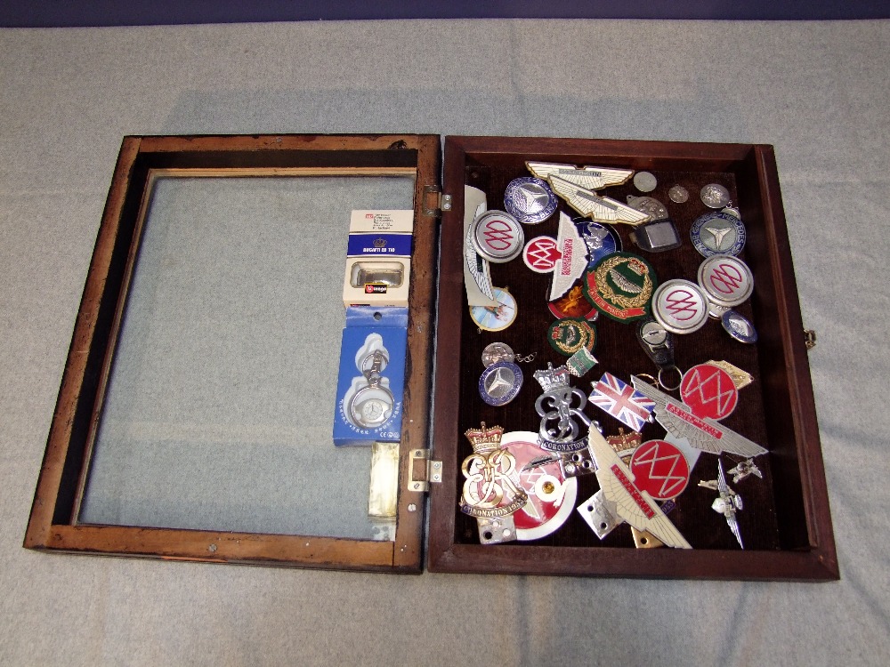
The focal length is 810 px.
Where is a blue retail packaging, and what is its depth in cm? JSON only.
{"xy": [371, 375], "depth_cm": 72.0}
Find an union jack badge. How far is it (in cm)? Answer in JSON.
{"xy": [622, 401], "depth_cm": 70.6}
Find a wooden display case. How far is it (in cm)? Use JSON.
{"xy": [455, 397], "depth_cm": 67.2}
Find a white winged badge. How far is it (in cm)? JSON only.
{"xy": [696, 425], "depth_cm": 69.9}
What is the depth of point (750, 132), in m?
0.88
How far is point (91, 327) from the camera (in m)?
0.73
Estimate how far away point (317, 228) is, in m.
0.83
